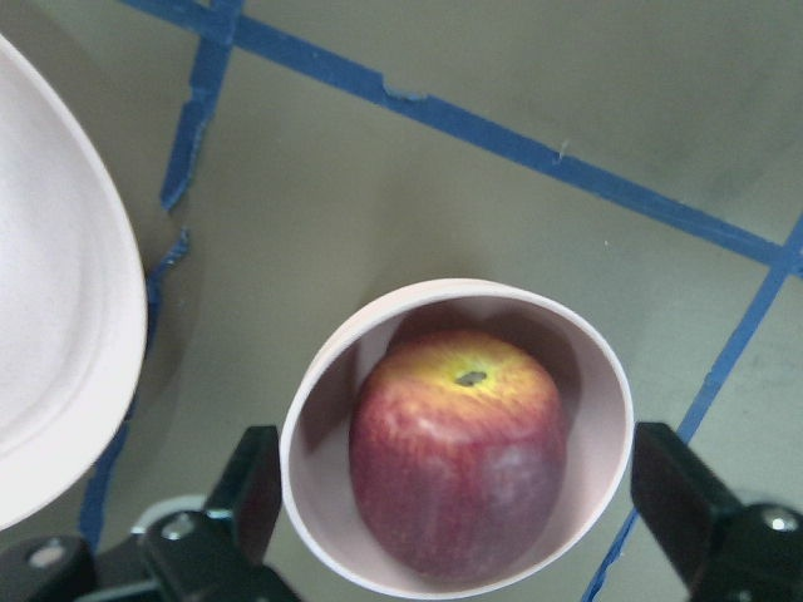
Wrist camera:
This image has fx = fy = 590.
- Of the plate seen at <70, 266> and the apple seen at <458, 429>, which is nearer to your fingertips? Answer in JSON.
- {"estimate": "apple"}
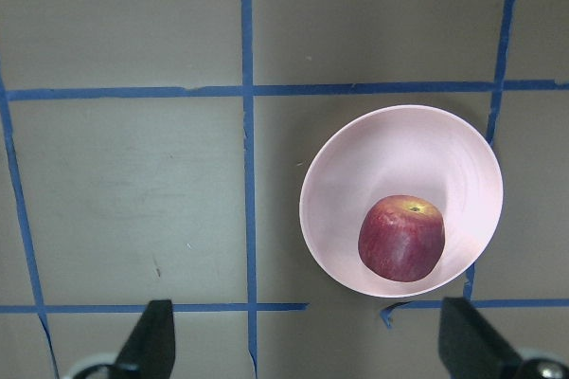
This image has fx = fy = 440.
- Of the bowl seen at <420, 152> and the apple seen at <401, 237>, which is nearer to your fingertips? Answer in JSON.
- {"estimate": "apple"}
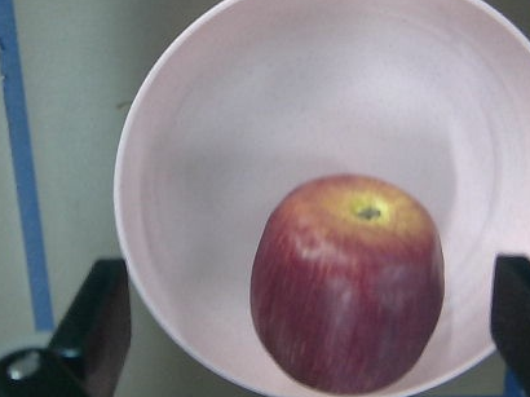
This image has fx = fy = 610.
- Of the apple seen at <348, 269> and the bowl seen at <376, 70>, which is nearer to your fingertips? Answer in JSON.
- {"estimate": "apple"}
